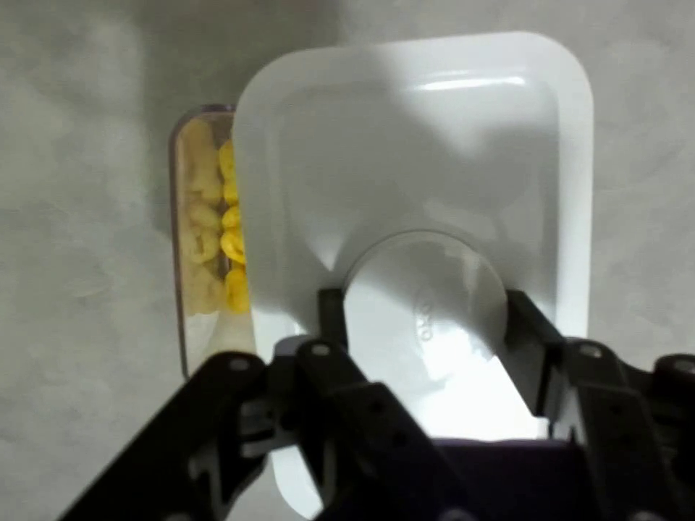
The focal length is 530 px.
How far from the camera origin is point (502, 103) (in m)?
0.15

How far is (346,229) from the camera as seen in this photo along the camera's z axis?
0.528ft

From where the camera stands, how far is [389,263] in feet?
0.51

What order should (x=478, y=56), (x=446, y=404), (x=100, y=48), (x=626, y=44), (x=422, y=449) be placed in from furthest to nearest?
(x=626, y=44), (x=100, y=48), (x=446, y=404), (x=478, y=56), (x=422, y=449)

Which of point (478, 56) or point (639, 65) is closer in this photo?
point (478, 56)

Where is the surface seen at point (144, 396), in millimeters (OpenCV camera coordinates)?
(-169, 113, 435)

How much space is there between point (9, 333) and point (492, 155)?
1.344 ft

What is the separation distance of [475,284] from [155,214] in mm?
305

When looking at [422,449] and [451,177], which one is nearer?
[422,449]

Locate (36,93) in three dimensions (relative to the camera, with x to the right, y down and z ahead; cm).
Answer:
(-22.0, -11.8, 37.0)

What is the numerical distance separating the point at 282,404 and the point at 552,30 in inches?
14.82

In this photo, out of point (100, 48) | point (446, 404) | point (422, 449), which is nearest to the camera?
point (422, 449)

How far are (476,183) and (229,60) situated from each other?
0.28m

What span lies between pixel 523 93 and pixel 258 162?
0.08 meters

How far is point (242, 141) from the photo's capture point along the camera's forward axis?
151 mm

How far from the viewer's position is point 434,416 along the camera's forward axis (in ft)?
0.58

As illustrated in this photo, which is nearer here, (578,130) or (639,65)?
(578,130)

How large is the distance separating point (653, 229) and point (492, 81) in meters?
0.35

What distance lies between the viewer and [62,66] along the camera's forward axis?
367mm

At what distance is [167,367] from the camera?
0.43m

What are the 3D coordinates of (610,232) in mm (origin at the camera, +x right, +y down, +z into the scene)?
(209, -22, 431)

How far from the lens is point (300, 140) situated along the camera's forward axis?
0.503 ft

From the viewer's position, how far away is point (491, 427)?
0.595 ft
